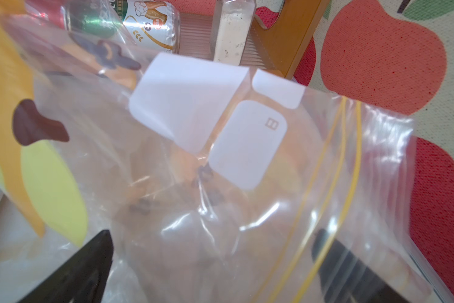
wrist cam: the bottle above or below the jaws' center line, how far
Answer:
4.0 inches up
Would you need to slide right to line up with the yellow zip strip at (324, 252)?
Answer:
Yep
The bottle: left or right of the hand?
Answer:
Right
